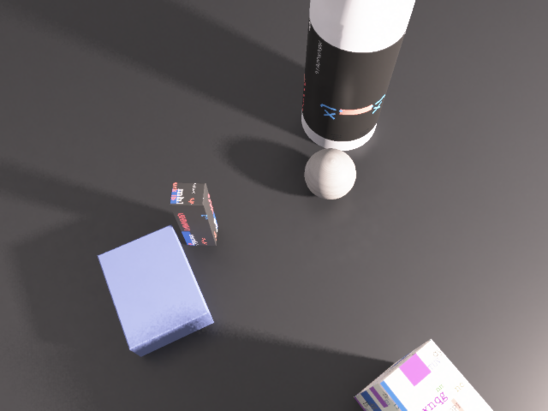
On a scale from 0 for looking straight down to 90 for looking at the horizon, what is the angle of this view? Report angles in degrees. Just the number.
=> 26
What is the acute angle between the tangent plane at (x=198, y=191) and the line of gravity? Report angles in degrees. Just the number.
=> 90
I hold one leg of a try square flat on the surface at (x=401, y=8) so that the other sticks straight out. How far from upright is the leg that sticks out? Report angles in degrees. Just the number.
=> 62
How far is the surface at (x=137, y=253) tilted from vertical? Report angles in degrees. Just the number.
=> 90
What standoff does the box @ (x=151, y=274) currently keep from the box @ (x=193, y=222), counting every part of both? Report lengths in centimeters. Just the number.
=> 0.5
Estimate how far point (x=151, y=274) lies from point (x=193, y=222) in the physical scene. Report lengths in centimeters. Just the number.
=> 4.9
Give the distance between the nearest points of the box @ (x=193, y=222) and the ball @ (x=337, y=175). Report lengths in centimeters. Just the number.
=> 8.0
